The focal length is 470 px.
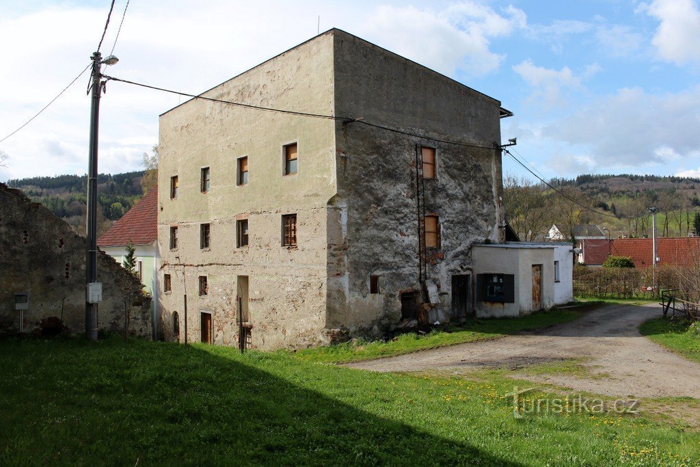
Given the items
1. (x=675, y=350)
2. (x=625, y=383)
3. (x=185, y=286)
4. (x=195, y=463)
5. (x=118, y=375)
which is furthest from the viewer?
(x=185, y=286)

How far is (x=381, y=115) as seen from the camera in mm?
17672

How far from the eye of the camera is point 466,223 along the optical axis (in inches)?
820

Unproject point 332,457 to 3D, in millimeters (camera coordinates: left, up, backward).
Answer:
(207, -2654, -5625)

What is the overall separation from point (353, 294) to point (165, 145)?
15.1 meters

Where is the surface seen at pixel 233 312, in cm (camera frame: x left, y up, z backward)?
(494, -333, -2009)

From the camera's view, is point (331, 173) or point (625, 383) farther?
point (331, 173)

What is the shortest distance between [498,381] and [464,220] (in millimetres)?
10850

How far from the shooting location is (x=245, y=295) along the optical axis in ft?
65.7

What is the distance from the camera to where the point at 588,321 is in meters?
19.8

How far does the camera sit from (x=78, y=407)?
628 cm

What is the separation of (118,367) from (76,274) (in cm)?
420

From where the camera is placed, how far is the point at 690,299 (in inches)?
695

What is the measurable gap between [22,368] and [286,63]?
13918 millimetres

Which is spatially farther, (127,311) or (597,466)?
(127,311)

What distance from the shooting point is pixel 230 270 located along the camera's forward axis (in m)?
20.5

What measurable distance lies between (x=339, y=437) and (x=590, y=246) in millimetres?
52828

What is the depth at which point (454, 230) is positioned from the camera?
66.3ft

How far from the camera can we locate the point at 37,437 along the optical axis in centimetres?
509

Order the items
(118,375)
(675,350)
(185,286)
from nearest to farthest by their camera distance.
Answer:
(118,375) → (675,350) → (185,286)

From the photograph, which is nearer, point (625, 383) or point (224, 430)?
point (224, 430)

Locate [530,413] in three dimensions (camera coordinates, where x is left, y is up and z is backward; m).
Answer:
(-3.00, -2.98, -7.86)

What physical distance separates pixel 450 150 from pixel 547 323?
8161mm
